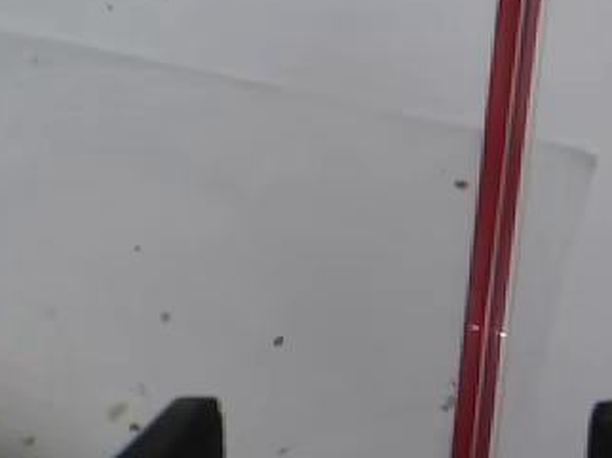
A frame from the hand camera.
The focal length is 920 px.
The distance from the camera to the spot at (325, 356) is 9.6 inches.
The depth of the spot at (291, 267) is 9.4 inches.
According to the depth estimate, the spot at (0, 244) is 9.5 inches from the camera.
